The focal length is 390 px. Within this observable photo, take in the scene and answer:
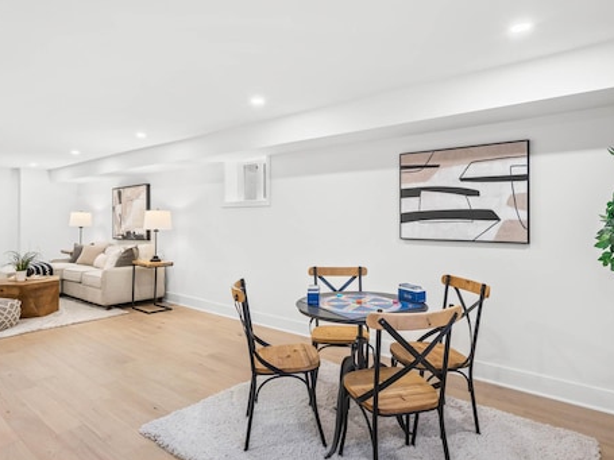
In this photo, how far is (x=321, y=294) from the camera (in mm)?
2943

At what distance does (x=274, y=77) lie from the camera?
2965 mm

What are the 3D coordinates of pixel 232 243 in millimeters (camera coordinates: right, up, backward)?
(-993, -179, -5206)

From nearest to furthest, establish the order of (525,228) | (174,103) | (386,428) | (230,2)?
1. (230,2)
2. (386,428)
3. (525,228)
4. (174,103)

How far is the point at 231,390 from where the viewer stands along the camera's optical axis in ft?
9.80

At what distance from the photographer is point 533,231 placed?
301 centimetres

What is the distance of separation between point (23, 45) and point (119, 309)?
13.2ft

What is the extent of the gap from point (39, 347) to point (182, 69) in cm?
319

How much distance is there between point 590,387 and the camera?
2.79 m

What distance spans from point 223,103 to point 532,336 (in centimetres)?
326

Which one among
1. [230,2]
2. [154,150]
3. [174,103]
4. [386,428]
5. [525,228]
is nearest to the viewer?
[230,2]

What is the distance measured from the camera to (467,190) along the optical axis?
3.28m

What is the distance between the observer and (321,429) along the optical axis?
231cm

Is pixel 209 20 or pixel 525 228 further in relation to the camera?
pixel 525 228

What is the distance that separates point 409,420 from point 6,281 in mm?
5485

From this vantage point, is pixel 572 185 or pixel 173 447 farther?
pixel 572 185

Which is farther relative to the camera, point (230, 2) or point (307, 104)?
point (307, 104)

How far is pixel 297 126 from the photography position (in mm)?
3873

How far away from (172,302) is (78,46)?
4.37 meters

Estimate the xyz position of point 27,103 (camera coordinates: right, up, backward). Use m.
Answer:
(-2.59, 1.18, -3.58)

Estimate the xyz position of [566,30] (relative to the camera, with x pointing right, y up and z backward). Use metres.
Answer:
(1.47, 1.13, -2.20)

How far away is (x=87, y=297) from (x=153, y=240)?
1263mm

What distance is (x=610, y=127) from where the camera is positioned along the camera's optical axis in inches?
107
